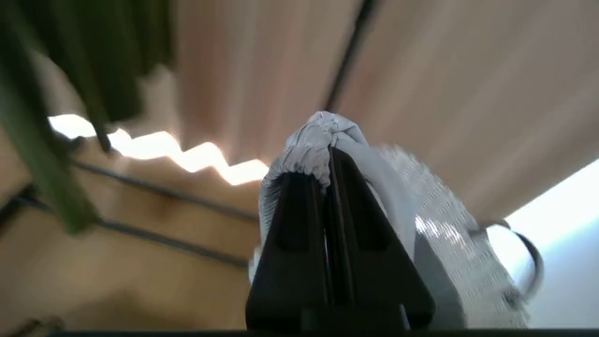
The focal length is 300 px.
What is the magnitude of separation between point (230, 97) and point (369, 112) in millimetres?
383

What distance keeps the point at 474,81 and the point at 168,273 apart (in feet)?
2.981

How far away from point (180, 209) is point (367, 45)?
679 mm

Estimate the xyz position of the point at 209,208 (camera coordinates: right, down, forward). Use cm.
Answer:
(-27.0, 11.6, 92.4)

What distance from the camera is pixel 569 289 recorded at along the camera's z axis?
2.582 ft

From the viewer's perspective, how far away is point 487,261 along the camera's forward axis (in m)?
0.584

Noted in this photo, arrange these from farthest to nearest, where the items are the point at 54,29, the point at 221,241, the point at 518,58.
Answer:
the point at 221,241 → the point at 518,58 → the point at 54,29

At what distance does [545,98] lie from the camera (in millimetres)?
747

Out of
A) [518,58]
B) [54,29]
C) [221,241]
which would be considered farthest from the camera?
[221,241]

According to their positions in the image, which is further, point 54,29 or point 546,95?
point 546,95

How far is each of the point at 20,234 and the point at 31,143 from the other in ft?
1.361

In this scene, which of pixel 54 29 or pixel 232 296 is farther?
pixel 232 296

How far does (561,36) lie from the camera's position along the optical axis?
0.638m

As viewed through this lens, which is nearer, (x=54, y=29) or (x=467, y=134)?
(x=54, y=29)

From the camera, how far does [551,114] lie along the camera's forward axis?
2.546 feet

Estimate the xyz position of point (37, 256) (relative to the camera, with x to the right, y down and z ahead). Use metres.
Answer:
(-0.645, 0.214, 0.745)

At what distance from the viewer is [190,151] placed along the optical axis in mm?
1023

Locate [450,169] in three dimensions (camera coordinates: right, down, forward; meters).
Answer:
(0.477, -0.001, 0.954)

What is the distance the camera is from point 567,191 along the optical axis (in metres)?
0.825

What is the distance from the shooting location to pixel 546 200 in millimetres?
879

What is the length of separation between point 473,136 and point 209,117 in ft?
2.493

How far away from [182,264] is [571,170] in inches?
43.89

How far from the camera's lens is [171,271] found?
0.798 meters
